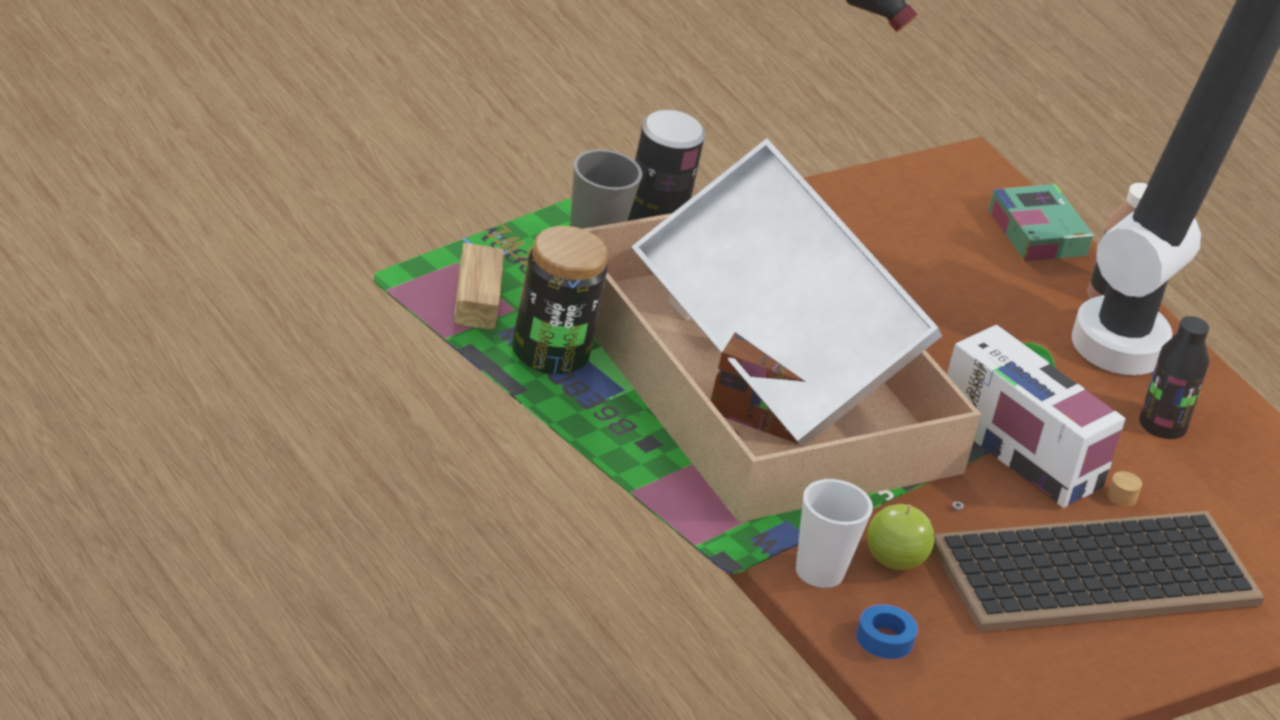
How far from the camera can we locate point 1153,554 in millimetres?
3800

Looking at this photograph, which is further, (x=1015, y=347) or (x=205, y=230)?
(x=205, y=230)

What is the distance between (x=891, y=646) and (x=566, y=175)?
6.343 feet

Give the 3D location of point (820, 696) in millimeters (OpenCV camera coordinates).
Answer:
(215, 400, 4673)

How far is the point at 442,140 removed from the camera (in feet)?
17.96

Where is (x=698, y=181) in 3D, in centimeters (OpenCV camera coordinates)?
(8.2, -25.0, 550.2)

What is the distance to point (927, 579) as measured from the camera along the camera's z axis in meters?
3.74

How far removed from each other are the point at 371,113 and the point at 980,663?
2.07 metres

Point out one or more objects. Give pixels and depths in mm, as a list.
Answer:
- cup (830, 530): 3649 mm
- keyboard (1094, 570): 3769 mm

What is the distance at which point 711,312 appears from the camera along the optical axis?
3.88 m

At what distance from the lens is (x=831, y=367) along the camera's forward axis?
381.7 cm

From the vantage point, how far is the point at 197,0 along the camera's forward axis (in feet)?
18.54

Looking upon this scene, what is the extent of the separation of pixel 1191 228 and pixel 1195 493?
0.28 m

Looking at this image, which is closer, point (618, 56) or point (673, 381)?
point (673, 381)

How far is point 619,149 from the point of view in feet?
18.15

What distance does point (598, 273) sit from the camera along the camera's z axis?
3828 millimetres

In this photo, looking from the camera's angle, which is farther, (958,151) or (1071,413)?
(958,151)

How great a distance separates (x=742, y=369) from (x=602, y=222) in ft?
0.88
